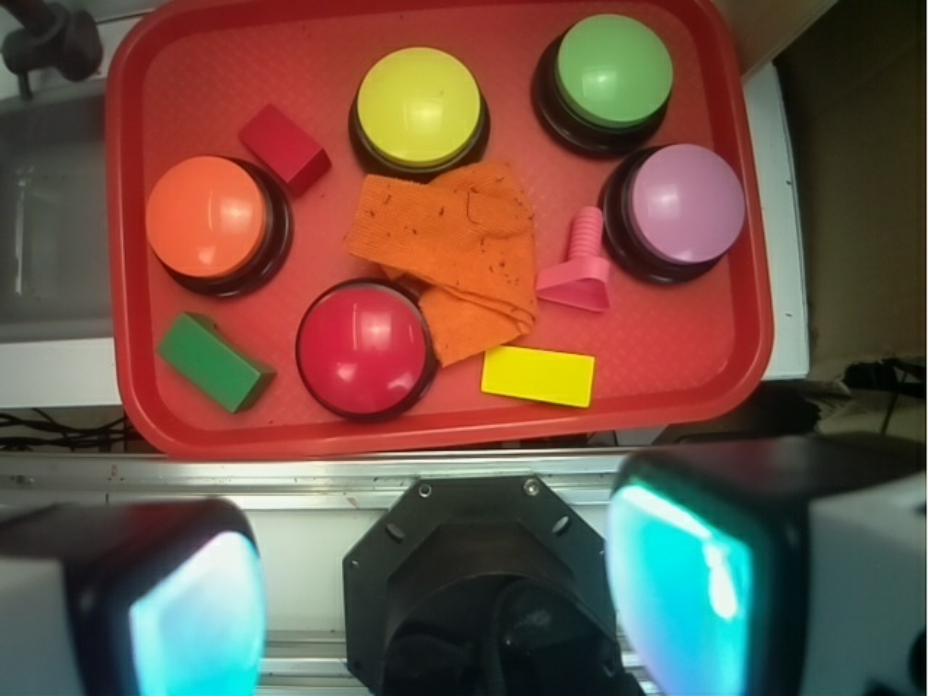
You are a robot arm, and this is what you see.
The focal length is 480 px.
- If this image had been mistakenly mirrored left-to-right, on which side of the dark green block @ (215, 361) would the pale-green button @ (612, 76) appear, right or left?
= left
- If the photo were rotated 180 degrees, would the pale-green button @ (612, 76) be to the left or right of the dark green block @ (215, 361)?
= left
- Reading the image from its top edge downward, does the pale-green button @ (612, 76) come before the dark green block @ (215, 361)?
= yes
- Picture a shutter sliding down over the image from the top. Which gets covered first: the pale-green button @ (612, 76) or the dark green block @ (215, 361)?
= the pale-green button
